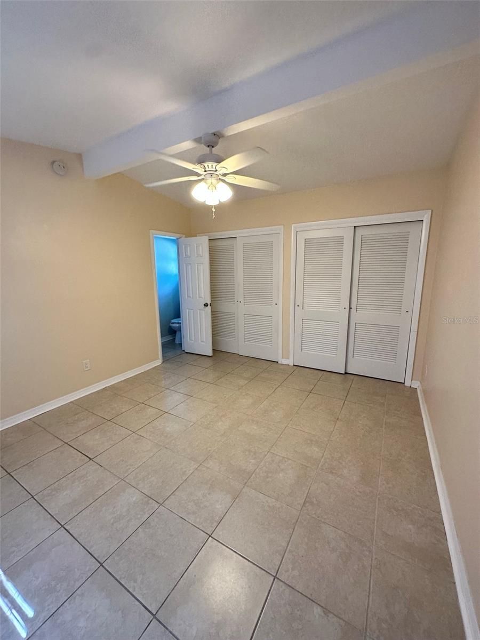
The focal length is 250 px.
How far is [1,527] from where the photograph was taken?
4.75 feet

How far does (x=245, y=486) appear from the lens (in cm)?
171

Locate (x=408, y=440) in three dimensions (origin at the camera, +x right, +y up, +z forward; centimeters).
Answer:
(142, -101, 214)

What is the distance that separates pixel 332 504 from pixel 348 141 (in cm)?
276

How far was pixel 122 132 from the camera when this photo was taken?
2.26 metres

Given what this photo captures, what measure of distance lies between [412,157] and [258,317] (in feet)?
8.35

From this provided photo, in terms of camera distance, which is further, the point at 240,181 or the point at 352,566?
the point at 240,181

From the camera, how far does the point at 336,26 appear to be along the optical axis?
126cm

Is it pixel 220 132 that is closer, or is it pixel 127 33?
pixel 127 33

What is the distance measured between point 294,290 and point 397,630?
3.05m

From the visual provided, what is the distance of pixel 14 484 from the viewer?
1754 millimetres

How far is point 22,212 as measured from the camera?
235cm

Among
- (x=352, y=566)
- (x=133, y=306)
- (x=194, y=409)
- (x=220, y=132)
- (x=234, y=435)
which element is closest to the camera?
(x=352, y=566)

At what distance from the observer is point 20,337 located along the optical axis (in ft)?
8.00

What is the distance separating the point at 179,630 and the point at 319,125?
120 inches

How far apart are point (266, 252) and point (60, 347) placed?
282cm

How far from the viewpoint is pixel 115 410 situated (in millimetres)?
2674

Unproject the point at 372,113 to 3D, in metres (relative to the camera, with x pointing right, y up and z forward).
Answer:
(0.94, 1.46, 1.80)

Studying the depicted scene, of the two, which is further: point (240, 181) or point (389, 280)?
point (389, 280)

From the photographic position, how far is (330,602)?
1104 millimetres

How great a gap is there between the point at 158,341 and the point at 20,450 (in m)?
2.06

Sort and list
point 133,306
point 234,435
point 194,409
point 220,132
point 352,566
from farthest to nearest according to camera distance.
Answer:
point 133,306, point 194,409, point 234,435, point 220,132, point 352,566

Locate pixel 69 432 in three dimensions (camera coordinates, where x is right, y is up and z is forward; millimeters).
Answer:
(-1554, -1028, 2316)
